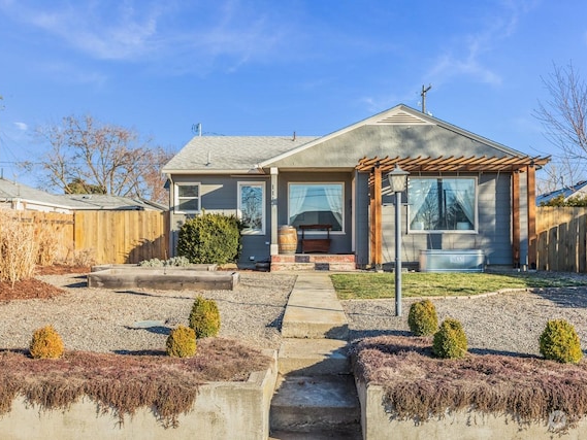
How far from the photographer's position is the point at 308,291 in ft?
24.7

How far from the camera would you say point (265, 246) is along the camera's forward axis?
13.0m

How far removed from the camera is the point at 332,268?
11.1 m

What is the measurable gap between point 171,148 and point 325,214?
26050 mm

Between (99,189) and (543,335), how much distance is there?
31.7 m

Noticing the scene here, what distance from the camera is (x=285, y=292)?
7675 millimetres

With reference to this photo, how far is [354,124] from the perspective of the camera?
11.7 m

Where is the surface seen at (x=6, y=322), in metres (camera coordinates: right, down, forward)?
(-3.61, 1.29, 5.54)

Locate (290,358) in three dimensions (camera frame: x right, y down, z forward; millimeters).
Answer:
(-29, 1354, 4229)

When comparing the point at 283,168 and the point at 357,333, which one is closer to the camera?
the point at 357,333

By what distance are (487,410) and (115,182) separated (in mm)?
32618

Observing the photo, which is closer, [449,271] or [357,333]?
[357,333]

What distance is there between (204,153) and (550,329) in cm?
1217

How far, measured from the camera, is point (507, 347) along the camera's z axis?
14.2 feet

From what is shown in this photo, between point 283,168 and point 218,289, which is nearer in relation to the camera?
point 218,289

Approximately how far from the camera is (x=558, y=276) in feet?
33.0

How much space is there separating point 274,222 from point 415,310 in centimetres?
742

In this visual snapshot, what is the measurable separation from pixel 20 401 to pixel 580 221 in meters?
13.2

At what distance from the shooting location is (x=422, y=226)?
11.7 metres

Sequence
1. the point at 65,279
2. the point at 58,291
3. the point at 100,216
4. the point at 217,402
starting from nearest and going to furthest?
1. the point at 217,402
2. the point at 58,291
3. the point at 65,279
4. the point at 100,216

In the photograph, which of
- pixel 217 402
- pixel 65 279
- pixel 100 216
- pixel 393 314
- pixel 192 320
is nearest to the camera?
pixel 217 402

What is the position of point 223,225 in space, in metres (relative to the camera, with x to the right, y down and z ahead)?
(-1.89, 0.14, 11.71)

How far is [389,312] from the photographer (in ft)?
19.5
